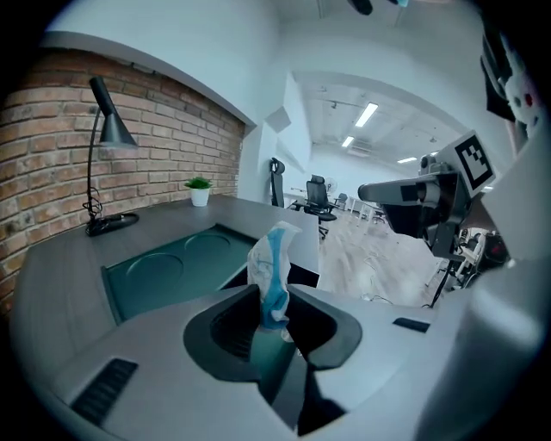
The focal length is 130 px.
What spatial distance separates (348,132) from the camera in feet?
13.687

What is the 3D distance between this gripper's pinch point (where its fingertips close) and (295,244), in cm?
34.7

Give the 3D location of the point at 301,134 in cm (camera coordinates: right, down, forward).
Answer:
(70.2, -231.0, 311.7)

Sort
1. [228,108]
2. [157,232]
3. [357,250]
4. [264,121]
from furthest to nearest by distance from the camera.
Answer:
[357,250] → [264,121] → [228,108] → [157,232]

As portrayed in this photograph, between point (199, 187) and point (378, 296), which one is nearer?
point (199, 187)

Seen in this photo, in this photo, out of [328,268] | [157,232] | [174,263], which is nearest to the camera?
[174,263]

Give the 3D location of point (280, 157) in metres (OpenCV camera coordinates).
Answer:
(0.093, -1.332, 2.592)

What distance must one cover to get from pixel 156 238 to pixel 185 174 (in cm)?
55.7

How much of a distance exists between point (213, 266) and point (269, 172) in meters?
1.438

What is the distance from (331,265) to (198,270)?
5.990 ft

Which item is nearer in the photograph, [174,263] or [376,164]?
[174,263]

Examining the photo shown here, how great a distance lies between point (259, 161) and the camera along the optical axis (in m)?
1.207

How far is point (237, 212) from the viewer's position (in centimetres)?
67.8

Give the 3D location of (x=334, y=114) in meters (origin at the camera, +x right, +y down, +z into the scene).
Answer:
(1.829, -3.282, 3.199)

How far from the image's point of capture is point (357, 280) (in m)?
1.408

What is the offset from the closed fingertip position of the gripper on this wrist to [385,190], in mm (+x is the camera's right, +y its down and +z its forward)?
(131, -90, 24)

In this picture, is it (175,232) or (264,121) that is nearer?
(175,232)

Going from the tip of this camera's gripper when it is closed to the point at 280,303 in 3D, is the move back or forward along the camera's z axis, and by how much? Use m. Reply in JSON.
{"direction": "back", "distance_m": 0.018}

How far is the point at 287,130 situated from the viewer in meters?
2.023

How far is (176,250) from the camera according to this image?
193mm

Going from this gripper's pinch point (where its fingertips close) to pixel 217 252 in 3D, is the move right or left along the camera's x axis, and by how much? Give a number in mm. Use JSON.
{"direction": "left", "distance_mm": 111}

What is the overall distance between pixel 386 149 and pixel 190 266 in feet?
24.420

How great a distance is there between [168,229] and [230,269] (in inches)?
14.41

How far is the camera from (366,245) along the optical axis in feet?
8.087

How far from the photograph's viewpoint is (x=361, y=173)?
5103 millimetres

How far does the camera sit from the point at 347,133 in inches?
170.52

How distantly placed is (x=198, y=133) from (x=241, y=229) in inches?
29.21
